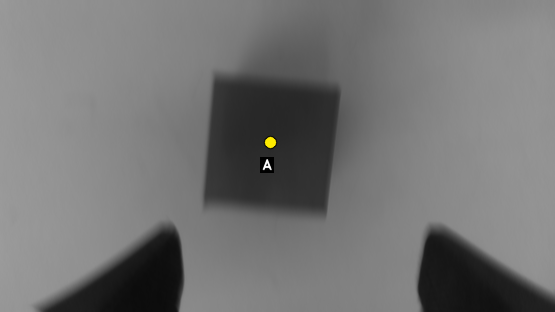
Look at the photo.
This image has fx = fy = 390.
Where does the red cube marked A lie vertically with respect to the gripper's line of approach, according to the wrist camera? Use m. Shift 0.022 m up to line up.
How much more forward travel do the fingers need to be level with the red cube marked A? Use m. The red cube marked A: 0.045 m.
